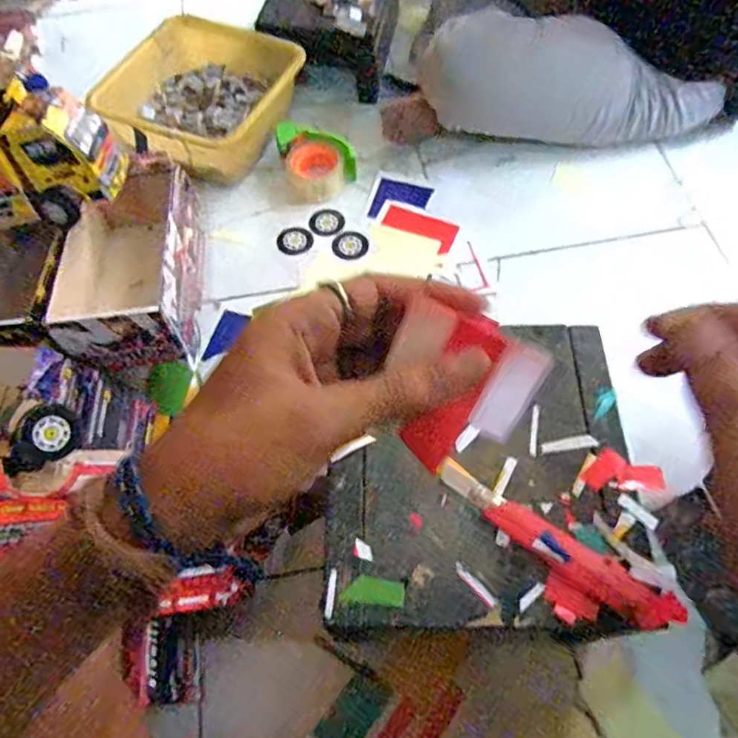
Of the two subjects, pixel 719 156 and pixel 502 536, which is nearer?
pixel 502 536

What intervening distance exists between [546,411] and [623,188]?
1.818ft

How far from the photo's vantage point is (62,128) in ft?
1.99

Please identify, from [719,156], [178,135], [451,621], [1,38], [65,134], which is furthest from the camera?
[1,38]

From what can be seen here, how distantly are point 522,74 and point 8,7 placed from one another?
40.28 inches

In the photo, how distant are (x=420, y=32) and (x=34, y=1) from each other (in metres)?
0.79

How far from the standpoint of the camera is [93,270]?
2.466ft

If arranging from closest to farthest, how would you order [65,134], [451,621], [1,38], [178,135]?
[451,621] < [65,134] < [178,135] < [1,38]

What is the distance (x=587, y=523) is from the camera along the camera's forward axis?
49.2 centimetres

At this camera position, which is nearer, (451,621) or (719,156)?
(451,621)

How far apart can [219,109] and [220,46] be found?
0.385 feet

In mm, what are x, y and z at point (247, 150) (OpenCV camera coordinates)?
(-195, -351, 909)

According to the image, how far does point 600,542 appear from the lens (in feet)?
1.59

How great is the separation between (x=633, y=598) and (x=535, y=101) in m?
0.71

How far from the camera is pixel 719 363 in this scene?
0.20 metres

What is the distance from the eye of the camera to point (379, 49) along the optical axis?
0.94 meters

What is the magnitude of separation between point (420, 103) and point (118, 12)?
28.41 inches

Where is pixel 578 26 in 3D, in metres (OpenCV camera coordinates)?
(0.303, -0.495, 0.817)

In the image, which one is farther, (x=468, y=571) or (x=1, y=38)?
(x=1, y=38)

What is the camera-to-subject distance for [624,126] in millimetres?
875

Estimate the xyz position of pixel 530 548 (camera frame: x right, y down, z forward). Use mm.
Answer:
(132, 146, 480)

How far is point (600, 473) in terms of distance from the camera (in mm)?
511

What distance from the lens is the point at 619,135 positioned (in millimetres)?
884
